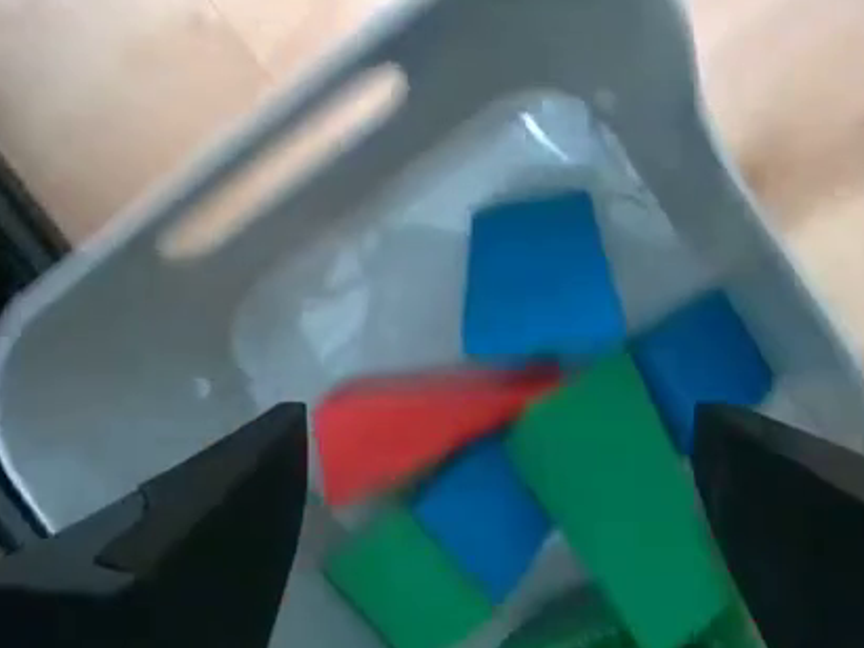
Taking depth into account, the red block at [394, 423] and the green block at [413, 594] are 1.8 in apart.
The physical width of the green block at [413, 594] comes out to 1.6 in.
Relative to the camera, the red block at [394, 423] sits at a depth of 6.7 in.
